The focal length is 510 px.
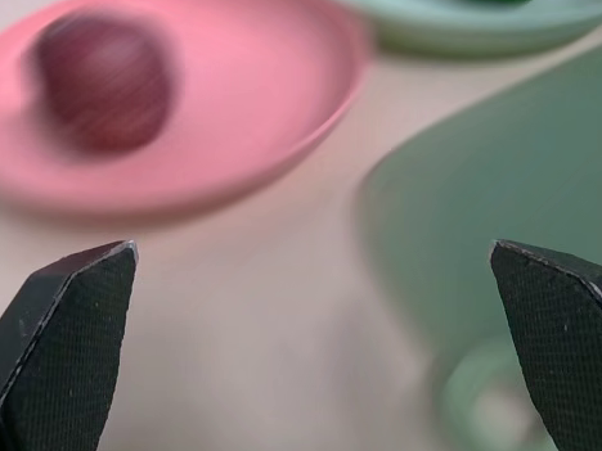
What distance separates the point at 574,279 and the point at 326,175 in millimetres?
140

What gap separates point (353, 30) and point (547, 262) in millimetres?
191

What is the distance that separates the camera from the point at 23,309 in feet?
0.22

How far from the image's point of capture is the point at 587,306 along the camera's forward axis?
7.5 cm

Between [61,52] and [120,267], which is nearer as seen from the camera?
[120,267]

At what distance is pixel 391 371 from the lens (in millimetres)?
150

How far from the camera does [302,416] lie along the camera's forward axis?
0.14 m

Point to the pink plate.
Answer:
(241,95)

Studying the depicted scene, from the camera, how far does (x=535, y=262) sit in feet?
0.29

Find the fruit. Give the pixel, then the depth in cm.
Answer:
(99, 77), 19.4 cm

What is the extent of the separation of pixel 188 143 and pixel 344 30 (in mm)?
99

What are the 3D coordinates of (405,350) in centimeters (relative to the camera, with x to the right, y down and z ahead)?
(3.1, 3.7, 15.5)

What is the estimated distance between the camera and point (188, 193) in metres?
0.19

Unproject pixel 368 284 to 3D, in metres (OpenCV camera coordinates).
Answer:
(0.022, 0.020, 0.172)

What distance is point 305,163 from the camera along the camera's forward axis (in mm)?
216

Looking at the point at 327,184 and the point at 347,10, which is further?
the point at 347,10

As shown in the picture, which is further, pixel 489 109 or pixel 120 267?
pixel 489 109

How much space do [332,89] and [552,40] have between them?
110 mm

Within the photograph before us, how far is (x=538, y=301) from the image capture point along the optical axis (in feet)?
0.29
